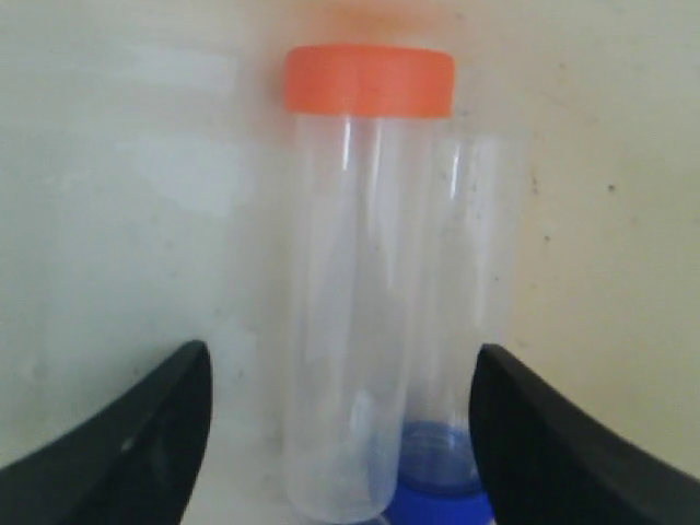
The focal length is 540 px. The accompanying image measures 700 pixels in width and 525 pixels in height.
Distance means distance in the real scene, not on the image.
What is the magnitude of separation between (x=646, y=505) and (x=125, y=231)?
0.098 metres

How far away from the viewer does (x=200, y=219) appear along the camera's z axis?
0.379ft

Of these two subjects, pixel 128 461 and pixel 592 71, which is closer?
pixel 128 461

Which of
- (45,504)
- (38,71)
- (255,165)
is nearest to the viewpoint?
(45,504)

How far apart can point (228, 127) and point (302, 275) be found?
37 mm

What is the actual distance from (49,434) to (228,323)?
4.2cm

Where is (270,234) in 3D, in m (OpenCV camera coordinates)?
(-0.018, -0.001, 0.123)

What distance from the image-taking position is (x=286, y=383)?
0.436ft

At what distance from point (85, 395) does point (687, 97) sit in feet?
0.494

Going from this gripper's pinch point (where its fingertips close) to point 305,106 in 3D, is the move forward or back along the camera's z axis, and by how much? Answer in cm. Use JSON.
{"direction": "back", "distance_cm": 2.4}

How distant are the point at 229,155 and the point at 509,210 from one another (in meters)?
0.069

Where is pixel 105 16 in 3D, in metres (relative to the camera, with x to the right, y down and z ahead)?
(-0.044, -0.041, 0.099)

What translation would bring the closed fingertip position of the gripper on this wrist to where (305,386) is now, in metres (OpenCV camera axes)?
(-0.010, 0.003, 0.008)

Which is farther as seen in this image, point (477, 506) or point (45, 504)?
point (477, 506)

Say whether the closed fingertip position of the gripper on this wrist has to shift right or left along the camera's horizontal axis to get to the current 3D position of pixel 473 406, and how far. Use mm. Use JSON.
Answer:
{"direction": "right", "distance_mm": 28}

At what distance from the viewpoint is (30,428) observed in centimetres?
11.1

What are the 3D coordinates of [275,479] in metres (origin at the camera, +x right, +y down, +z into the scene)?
(-0.019, 0.061, 0.138)

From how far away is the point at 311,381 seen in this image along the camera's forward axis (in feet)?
0.419

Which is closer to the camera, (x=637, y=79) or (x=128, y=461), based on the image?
(x=128, y=461)

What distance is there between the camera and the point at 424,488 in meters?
0.127

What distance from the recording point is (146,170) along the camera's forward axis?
109mm

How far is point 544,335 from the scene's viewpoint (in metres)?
0.141

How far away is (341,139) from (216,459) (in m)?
0.081

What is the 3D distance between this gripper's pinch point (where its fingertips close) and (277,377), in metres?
0.020

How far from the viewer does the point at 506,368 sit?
0.345ft

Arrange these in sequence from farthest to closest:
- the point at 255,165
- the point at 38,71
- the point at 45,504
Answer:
1. the point at 255,165
2. the point at 38,71
3. the point at 45,504

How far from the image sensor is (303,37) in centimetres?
11.5
